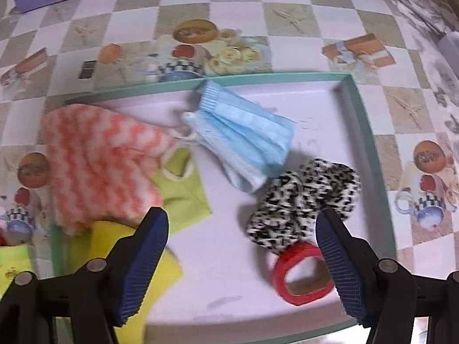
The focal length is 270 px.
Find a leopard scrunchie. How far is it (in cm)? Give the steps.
Position in the image: (304, 199)
Edges: (251, 241), (352, 168)
Span in the image = sqrt((352 - 251)^2 + (241 - 168)^2) = 125 px
True span: about 10.0 cm
Distance from the camera = focal length * true span / span in the image = 270 * 10.0 / 125 = 21.6 cm
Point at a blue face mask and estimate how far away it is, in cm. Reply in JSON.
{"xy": [244, 137], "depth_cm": 23.0}
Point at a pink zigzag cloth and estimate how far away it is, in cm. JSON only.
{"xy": [98, 163], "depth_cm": 19.2}
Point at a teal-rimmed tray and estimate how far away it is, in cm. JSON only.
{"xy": [270, 79], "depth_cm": 25.0}
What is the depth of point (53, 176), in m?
0.181
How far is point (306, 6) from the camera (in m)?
0.320
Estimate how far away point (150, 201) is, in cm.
20.1
